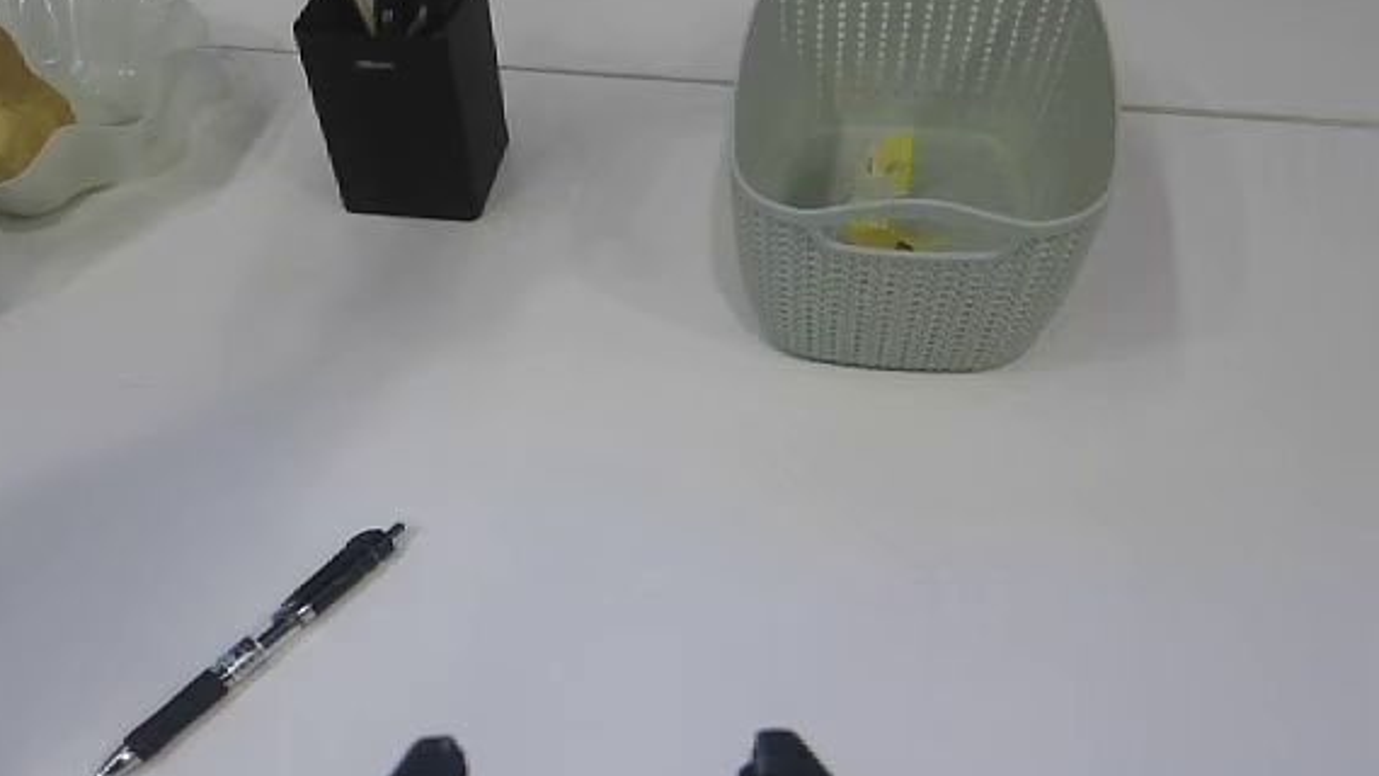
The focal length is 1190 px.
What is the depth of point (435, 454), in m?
0.520
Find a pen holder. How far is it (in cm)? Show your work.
Position in the image: (413, 115)
Edge pixels: (318, 113), (500, 87)
Apparent span = sqrt((500 - 318)^2 + (113 - 87)^2) = 184 px
Real span ≈ 9.5 cm
Distance = focal length * real span / apparent span = 1190 * 9.5 / 184 = 61.4 cm
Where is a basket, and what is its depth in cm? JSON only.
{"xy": [982, 73], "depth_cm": 60.3}
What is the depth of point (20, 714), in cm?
45.5
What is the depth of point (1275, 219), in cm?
57.4
